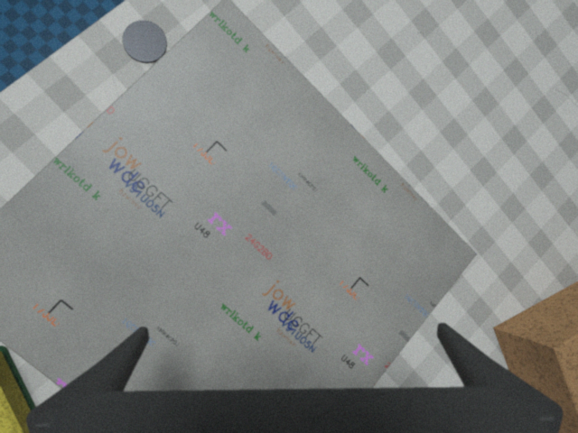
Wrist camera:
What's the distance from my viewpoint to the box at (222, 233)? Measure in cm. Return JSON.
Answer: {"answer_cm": 22.0}
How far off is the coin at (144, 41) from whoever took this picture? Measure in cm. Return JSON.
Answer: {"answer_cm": 23.8}
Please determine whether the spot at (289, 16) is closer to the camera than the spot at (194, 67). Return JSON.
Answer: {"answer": false}
